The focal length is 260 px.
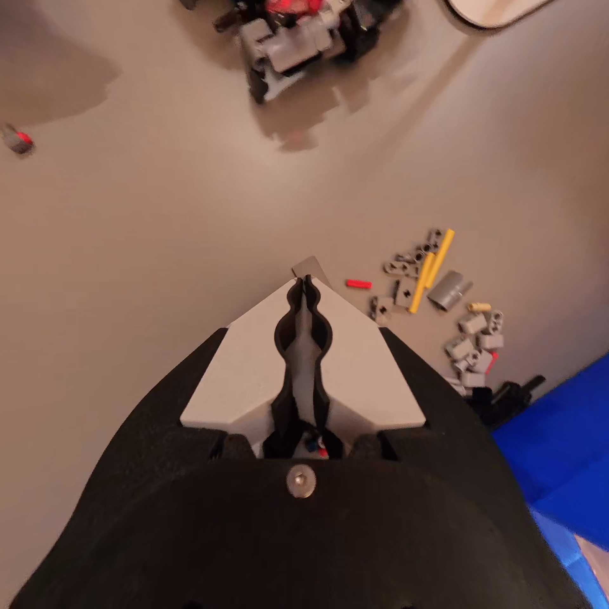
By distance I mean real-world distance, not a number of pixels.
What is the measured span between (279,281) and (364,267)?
5.4 centimetres

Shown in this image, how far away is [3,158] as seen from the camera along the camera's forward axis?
14.1 cm

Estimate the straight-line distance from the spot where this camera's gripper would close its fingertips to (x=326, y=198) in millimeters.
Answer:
53

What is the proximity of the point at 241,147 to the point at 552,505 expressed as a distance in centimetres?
23.7

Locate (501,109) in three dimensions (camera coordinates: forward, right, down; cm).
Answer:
(16.7, 12.9, -12.7)

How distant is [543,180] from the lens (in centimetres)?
17.0

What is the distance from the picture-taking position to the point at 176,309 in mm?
152

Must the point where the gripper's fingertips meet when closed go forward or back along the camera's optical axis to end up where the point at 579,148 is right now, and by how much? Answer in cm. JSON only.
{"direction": "forward", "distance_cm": 2.0}

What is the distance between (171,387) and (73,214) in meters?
0.140

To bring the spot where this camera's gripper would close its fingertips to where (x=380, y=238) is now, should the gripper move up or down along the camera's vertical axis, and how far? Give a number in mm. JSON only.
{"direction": "up", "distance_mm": 27}

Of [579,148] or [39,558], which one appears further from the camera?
[579,148]

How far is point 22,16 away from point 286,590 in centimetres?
27.0

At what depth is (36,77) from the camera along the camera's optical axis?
0.141 meters

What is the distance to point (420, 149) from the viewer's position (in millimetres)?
163

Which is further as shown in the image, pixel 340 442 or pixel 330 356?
pixel 340 442

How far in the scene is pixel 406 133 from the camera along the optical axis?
0.530 ft

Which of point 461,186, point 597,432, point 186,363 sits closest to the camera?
point 186,363

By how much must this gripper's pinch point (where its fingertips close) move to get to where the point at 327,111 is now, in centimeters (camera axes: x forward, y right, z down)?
(0.4, 1.4, -10.4)

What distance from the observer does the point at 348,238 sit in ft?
0.525

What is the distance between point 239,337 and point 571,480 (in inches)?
6.37

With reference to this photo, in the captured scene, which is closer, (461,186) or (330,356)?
(330,356)

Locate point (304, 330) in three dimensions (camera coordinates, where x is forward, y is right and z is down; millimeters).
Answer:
(159, 0, 16)

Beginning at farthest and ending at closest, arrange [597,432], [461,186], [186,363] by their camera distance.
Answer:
[461,186] → [597,432] → [186,363]

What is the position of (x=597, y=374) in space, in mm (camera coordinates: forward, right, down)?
(163, 187, 45)

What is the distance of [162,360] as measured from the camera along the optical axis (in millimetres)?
151

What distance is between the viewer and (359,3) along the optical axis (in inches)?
4.93

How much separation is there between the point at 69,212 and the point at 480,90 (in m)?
0.262
